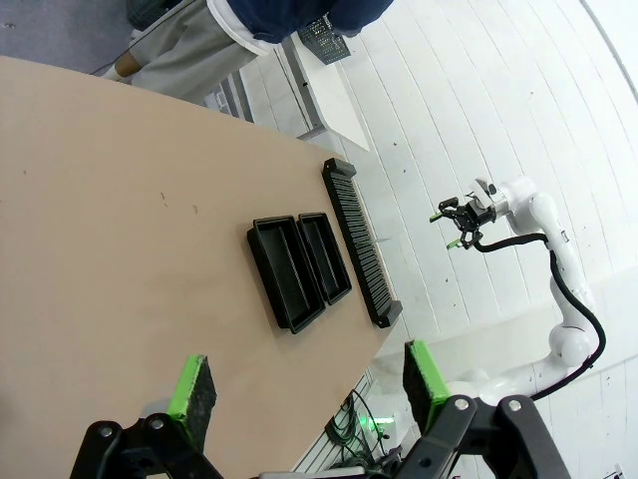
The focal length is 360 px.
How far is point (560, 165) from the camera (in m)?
1.650
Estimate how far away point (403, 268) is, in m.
2.123
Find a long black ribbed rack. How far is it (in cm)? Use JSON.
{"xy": [384, 308], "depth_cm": 99.6}
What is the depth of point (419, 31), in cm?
189.9
